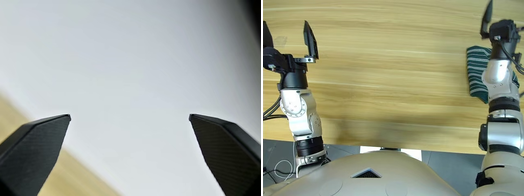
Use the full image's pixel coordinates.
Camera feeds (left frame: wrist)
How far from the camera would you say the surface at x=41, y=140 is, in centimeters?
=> 6.6
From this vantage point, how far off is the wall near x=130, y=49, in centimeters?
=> 51.9
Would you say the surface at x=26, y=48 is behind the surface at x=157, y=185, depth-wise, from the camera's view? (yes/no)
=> no
